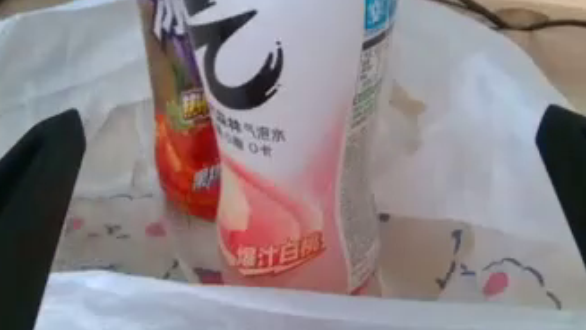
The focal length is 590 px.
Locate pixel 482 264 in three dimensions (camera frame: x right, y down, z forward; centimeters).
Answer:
(7.2, 3.7, 22.4)

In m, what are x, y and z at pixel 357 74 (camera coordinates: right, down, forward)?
(0.019, -0.026, 0.168)

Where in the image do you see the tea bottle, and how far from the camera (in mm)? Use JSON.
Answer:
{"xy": [156, 26], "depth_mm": 240}

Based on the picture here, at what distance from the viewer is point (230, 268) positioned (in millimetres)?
224

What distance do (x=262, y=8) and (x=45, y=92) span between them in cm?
22.1

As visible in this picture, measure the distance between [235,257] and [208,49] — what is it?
87mm

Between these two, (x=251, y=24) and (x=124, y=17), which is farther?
(x=124, y=17)

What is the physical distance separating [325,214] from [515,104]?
0.09 metres

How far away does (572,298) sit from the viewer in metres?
0.20

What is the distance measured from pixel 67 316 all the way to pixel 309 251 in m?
0.09

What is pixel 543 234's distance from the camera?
0.699ft

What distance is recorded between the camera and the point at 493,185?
8.85 inches

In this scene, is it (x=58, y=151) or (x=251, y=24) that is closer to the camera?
(x=58, y=151)

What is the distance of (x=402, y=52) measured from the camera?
24.9 cm

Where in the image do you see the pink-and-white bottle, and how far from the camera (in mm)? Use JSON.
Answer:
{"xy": [293, 61], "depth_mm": 157}

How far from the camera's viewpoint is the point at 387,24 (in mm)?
164

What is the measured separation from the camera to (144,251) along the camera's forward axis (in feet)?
0.93

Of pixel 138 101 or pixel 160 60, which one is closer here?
pixel 160 60

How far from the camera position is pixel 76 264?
274 millimetres
